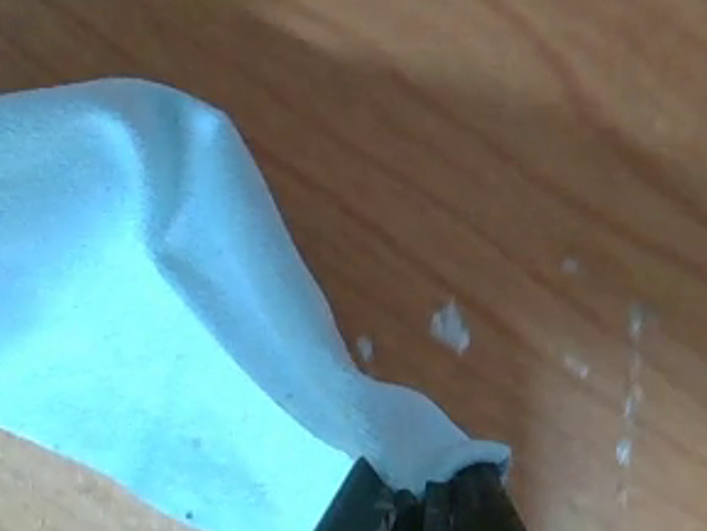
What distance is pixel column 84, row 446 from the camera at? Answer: Roughly 14.2 centimeters.
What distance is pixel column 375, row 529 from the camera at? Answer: Roughly 7.8 centimeters.
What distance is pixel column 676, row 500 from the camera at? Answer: Roughly 12.8 centimeters.
